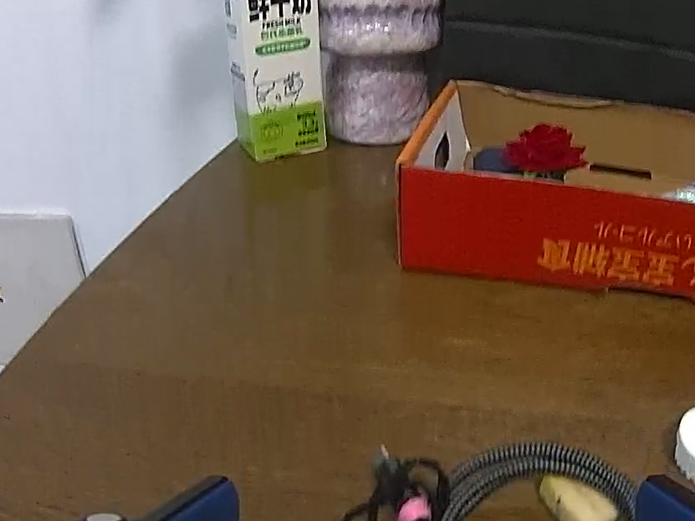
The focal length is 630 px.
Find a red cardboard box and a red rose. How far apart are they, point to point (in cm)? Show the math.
Red cardboard box: at (596, 231), depth ~ 35.0 cm
Red rose: at (545, 148), depth ~ 42.2 cm
Gap across the image ~ 7.2 cm
Depth gap = 42.2 - 35.0 = 7.2 cm
Distance = sqrt(gap across the image**2 + depth gap**2) = sqrt(7.2**2 + 7.2**2) = 10.2 cm
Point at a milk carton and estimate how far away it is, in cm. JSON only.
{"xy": [271, 1], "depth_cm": 46.9}
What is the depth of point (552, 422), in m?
0.285
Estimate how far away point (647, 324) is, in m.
0.351
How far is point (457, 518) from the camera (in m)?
0.222
